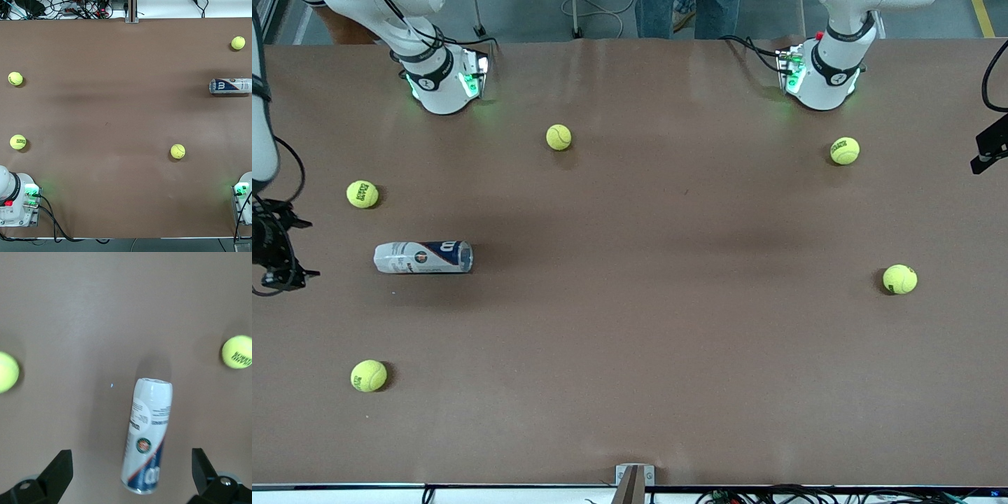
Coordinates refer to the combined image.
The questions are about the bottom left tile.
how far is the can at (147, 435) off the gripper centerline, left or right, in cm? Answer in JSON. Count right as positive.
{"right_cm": 1.6}
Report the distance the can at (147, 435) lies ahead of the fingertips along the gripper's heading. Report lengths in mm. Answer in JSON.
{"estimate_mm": 199}
